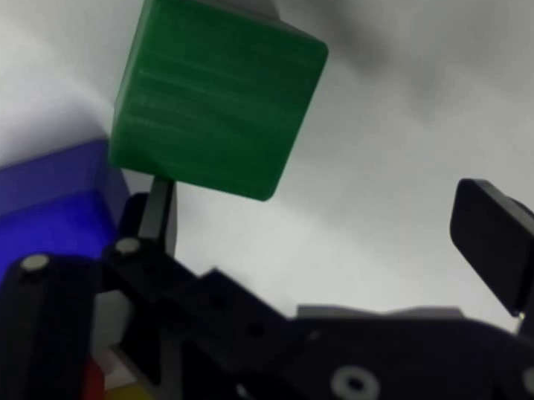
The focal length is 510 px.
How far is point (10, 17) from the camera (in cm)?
17.2
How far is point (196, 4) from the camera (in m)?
0.131
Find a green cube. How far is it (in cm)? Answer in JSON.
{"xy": [221, 88], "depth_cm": 13.9}
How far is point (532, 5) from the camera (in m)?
0.198
